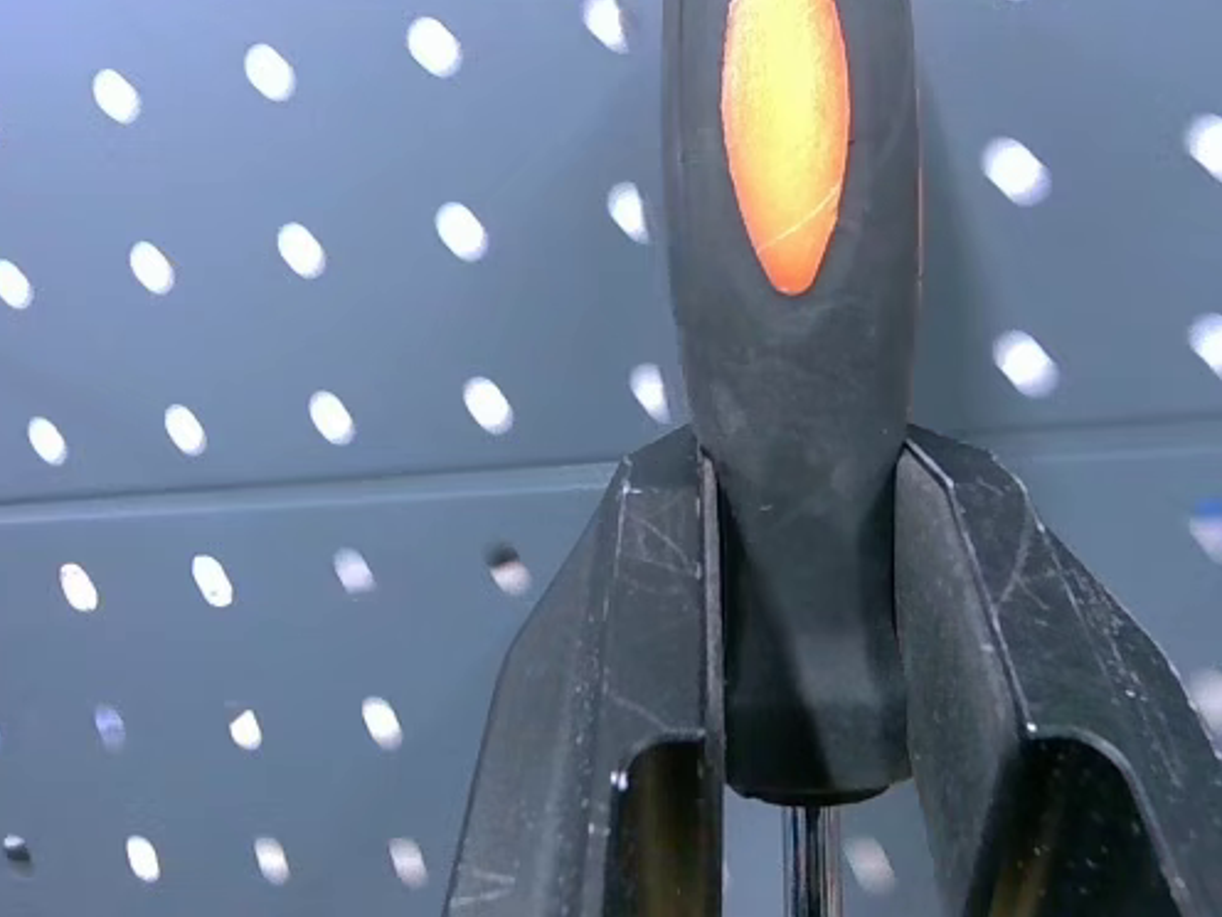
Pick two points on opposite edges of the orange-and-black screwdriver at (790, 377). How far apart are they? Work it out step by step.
Real size ≈ 1.9 cm
Opposite edges: (685, 381), (907, 374)
Size in the image = √((907 − 685)² + (381 − 374)²) = 222 px
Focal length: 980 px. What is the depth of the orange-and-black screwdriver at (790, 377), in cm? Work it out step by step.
Distance from the camera = focal length × real size ÷ size in the image = 980 × 1.9 ÷ 222 = 8.4 cm
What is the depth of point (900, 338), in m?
0.082
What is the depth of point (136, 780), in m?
0.157
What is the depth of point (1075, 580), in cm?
6.9
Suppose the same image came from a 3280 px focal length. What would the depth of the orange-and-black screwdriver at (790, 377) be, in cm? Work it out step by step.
Distance from the camera = focal length × real size ÷ size in the image = 3280 × 1.9 ÷ 222 = 28.1 cm
